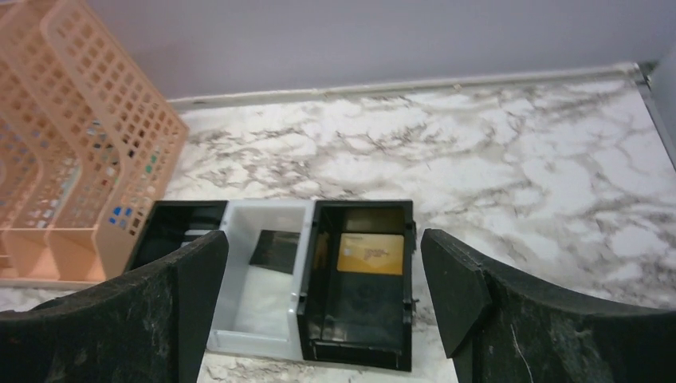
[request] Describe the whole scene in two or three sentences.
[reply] A row of small black and white open bins sits on a white marble-patterned surface with grey veins, with flat items lying in some of them. To the left are peach-coloured perforated holders, and a plain grey wall or panel runs along the back. Two dark gripper fingers reach in from the bottom of the view.
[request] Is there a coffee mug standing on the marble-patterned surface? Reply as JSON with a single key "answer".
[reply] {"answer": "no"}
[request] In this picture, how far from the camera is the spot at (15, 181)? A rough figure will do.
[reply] 65 cm.
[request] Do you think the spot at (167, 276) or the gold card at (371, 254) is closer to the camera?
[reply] The spot at (167, 276).
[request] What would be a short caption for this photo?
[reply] Gripper above small sorting bins
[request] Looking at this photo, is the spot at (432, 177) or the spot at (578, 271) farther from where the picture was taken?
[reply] The spot at (432, 177).
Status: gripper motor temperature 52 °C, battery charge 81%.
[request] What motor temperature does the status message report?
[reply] 52 °C
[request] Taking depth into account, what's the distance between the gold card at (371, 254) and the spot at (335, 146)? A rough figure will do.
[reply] 20 cm.
